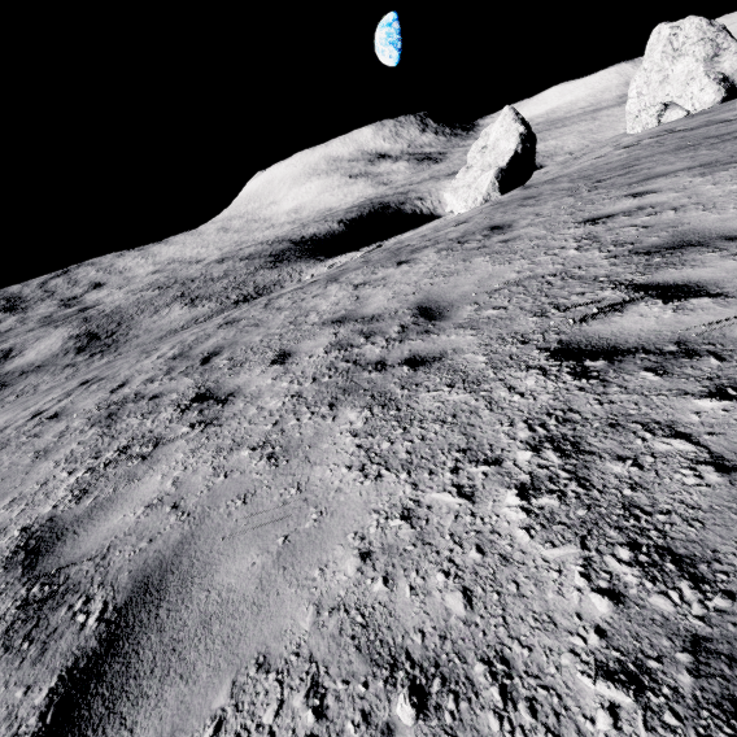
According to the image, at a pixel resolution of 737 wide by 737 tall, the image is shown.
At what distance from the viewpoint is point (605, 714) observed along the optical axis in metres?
1.06

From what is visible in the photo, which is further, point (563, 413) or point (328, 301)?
point (328, 301)

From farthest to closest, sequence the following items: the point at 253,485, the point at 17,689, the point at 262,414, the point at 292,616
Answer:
the point at 262,414 → the point at 253,485 → the point at 17,689 → the point at 292,616

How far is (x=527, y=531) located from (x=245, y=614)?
1226 mm

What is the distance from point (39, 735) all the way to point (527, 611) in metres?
1.88

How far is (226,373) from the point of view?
5679mm

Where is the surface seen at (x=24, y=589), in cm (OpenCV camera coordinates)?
(-206, 132, 258)

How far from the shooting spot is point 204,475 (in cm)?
310

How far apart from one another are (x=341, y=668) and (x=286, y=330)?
583 centimetres

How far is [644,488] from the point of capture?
1.61 m

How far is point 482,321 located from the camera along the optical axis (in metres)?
3.94

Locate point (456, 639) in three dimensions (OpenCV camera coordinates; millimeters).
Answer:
(292, 893, 1376)

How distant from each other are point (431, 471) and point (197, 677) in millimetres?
1300

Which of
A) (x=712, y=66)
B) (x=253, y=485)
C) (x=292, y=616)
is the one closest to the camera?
(x=292, y=616)

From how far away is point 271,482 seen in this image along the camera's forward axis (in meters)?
2.68

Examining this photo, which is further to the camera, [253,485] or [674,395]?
[253,485]

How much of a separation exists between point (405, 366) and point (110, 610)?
8.22 ft

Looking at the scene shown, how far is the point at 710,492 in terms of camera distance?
1.49m

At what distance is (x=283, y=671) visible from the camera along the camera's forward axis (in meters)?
1.50

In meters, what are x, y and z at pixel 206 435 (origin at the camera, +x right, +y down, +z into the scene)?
(-1.45, 0.60, 3.80)

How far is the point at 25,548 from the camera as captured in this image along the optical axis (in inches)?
121

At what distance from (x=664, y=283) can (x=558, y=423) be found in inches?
77.6

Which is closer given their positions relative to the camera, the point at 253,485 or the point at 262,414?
the point at 253,485
